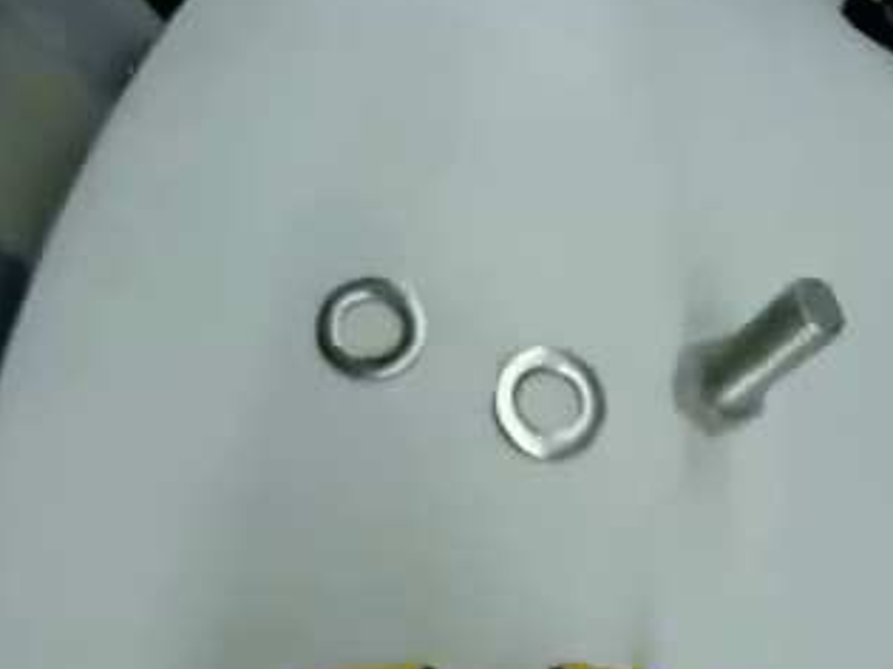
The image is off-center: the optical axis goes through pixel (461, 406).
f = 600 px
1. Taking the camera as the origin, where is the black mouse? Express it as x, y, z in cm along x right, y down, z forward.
(30.0, -27.7, 28.2)
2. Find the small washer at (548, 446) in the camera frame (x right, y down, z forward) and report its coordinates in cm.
(2.5, 1.3, 18.6)
